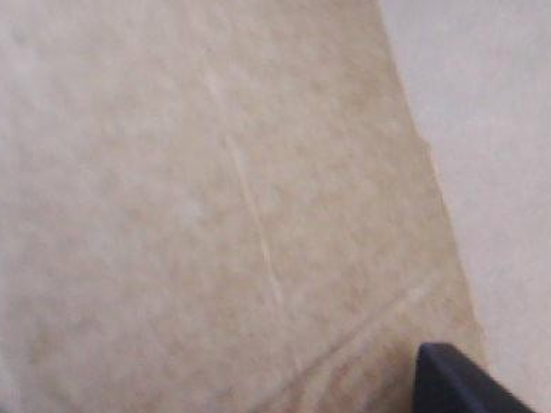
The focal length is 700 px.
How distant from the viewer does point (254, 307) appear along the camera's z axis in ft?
0.350

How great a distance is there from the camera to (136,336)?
0.288ft

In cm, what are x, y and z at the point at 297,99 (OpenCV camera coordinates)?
(0.4, -2.0, 13.1)

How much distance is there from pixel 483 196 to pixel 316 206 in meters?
0.070

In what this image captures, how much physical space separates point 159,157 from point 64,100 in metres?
0.016

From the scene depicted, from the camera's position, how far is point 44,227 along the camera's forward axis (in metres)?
0.081

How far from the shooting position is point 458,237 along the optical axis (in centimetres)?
18.2

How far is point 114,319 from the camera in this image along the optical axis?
0.086 m

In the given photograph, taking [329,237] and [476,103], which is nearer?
[329,237]

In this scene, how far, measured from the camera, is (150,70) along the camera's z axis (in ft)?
0.328

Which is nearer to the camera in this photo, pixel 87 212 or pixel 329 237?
pixel 87 212

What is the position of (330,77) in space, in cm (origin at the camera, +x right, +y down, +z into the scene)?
(1.1, -2.6, 14.4)

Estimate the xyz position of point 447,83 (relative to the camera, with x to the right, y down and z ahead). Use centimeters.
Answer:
(4.3, -3.1, 17.8)

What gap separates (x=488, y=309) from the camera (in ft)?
0.606

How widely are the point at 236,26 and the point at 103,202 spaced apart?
46mm

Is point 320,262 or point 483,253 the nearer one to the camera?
point 320,262

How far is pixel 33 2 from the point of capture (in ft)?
0.283

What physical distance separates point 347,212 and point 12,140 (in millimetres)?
72

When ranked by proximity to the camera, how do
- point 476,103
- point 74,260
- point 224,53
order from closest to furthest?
point 74,260 → point 224,53 → point 476,103

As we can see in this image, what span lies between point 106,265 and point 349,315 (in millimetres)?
55

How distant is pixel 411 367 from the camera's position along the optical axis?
0.142 meters

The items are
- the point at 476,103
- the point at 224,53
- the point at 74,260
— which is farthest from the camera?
the point at 476,103
